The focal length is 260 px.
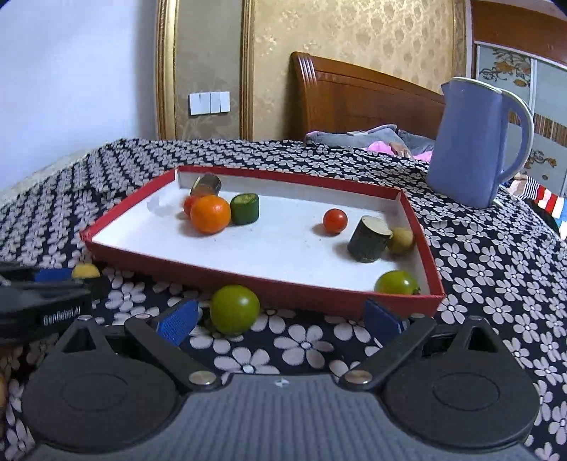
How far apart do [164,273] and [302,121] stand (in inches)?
45.09

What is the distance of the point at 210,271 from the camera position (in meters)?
0.181

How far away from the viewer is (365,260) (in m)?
0.241

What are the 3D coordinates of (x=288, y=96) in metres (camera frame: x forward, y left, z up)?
(1.179, -0.035, 0.690)

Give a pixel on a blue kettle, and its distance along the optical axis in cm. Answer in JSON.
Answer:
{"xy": [471, 141], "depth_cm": 35.7}

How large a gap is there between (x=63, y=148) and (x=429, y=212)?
1.193 m

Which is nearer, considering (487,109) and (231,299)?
(231,299)

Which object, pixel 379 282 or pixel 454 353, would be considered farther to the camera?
pixel 379 282

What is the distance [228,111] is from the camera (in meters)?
1.023

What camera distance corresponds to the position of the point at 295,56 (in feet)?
3.485

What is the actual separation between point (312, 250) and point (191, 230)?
0.133 metres

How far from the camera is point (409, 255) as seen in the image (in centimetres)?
24.3

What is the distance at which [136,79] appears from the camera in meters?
0.816

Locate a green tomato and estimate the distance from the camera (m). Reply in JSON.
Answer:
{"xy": [396, 282], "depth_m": 0.181}

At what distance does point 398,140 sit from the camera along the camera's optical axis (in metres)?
1.339

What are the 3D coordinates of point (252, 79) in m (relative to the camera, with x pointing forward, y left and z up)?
(0.999, 0.124, 0.679)

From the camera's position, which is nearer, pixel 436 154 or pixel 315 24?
pixel 436 154

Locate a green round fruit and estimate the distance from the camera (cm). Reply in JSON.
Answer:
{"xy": [234, 308], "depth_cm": 16.1}

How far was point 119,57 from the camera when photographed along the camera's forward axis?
2.378 ft

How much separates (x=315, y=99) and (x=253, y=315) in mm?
1224
